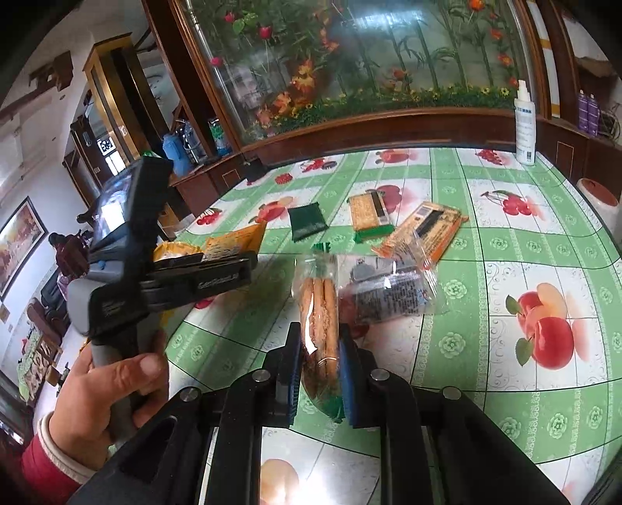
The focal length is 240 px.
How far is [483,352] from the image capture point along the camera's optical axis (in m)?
0.143

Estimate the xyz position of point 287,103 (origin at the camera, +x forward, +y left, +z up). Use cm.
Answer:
(105.9, 16.3, 87.9)

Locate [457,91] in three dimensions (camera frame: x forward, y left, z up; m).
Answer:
(0.747, -0.657, 0.824)

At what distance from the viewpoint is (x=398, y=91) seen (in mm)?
865

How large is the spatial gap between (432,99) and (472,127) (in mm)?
226

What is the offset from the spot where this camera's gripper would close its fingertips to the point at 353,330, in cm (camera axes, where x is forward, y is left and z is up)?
(7.1, -3.0, -1.8)

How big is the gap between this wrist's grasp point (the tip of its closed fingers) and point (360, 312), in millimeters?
77

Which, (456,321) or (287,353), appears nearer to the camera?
(287,353)

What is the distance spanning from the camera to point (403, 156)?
1.426 ft

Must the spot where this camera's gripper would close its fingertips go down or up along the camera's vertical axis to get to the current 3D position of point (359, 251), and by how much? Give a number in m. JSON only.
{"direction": "up", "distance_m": 0.055}

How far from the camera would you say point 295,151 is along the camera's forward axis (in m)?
1.224

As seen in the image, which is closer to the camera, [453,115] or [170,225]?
[453,115]

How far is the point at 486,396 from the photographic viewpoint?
119 mm

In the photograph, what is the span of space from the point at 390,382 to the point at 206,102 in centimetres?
182.5

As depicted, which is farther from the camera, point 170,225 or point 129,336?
point 170,225

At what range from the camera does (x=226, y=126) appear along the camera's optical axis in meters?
1.212

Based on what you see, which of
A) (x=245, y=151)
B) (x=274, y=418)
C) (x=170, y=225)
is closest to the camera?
(x=274, y=418)

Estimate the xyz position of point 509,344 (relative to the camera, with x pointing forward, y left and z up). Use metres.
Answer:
(0.136, -0.151, -0.061)

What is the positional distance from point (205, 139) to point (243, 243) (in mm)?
1524

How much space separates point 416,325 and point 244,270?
0.470 ft

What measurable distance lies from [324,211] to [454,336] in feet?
0.861

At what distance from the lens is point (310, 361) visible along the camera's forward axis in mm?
102

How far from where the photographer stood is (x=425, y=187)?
13.00 inches

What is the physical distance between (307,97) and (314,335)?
1294 mm

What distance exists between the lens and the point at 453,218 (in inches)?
9.17

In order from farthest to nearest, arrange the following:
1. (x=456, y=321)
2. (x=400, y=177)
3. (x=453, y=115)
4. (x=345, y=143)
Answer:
(x=345, y=143)
(x=453, y=115)
(x=400, y=177)
(x=456, y=321)

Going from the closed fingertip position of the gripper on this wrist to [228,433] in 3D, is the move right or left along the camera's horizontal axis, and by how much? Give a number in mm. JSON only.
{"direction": "left", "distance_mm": 24}
